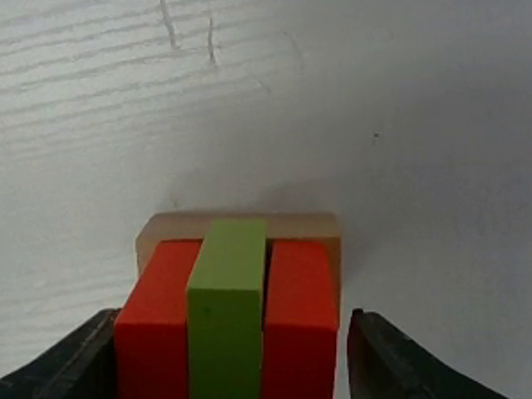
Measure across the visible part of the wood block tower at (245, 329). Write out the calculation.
Physical span ≈ 3.8 cm
Edge pixels: (116, 323), (336, 334)
Apparent span = √((336 - 116)² + (334 - 323)²) = 220 px
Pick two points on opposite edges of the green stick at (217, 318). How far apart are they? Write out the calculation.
Physical span ≈ 1.3 cm
Edge pixels: (188, 317), (262, 320)
Apparent span = √((262 - 188)² + (320 - 317)²) = 74 px
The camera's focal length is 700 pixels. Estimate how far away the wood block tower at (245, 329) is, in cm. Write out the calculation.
Distance from the camera = focal length × physical span / apparent span = 700 × 3.8 / 220 = 12.1 cm
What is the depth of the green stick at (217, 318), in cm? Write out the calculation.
Distance from the camera = focal length × physical span / apparent span = 700 × 1.3 / 74 = 12.3 cm
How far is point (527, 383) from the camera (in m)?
0.198
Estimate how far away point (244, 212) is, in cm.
19.0
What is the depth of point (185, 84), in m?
0.182
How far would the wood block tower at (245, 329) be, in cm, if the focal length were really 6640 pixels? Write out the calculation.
Distance from the camera = focal length × physical span / apparent span = 6640 × 3.8 / 220 = 114.7 cm
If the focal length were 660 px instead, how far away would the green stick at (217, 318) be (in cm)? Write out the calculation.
Distance from the camera = focal length × physical span / apparent span = 660 × 1.3 / 74 = 11.6 cm
